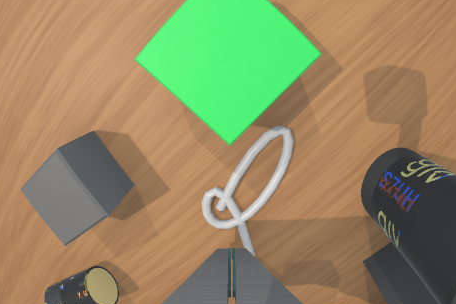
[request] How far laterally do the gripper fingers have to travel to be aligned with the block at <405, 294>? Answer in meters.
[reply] right by 0.106
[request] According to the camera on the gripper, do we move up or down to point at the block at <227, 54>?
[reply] up
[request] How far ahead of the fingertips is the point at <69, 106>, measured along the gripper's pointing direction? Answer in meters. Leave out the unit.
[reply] 0.028
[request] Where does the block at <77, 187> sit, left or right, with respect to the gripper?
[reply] left
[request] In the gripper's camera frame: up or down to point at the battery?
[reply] down
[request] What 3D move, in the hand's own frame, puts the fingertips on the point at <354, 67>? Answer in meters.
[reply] right by 0.067; up by 0.099; forward by 0.028
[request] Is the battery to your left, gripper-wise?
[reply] yep
